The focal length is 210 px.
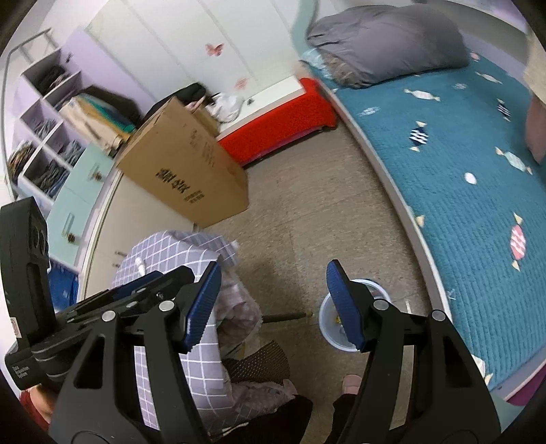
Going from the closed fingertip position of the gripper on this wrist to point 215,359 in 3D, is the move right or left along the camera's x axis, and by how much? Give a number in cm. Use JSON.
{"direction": "left", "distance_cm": 9.9}

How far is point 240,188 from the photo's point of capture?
1.42m

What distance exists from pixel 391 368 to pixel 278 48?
5.421ft

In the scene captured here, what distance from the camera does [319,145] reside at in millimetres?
1404

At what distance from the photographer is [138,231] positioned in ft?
3.41

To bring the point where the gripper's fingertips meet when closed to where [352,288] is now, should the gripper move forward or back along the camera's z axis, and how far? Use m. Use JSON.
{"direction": "back", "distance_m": 0.043}

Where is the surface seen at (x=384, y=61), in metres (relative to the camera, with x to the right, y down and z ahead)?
(0.506, -0.686, 0.688)

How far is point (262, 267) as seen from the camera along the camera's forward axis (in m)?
1.15

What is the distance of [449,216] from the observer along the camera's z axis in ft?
1.39

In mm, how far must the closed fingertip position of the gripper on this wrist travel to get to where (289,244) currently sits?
1025

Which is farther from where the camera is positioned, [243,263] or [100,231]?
[243,263]

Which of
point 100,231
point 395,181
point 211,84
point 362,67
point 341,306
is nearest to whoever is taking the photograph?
point 341,306

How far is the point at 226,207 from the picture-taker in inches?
54.94

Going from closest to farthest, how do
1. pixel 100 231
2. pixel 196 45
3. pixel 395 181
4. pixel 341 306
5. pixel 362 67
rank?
1. pixel 341 306
2. pixel 395 181
3. pixel 362 67
4. pixel 100 231
5. pixel 196 45

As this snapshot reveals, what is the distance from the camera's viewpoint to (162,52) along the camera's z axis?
102.9 cm

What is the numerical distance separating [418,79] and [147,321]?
1.21 meters

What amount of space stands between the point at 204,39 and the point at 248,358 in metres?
1.75

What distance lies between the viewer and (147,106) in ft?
4.22

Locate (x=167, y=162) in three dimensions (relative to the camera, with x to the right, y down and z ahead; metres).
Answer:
(-0.587, -0.262, 1.024)

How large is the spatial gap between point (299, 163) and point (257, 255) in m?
0.68

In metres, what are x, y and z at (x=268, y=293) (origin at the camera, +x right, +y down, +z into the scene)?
(-0.030, 0.435, 1.044)

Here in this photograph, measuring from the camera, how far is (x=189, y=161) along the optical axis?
106.3cm

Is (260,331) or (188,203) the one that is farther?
(188,203)

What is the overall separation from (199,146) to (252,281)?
0.82 metres

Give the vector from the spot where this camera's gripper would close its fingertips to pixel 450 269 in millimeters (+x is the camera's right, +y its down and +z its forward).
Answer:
(430, 108, 237)

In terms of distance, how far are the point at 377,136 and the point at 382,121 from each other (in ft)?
0.29

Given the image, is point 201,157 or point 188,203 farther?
point 188,203
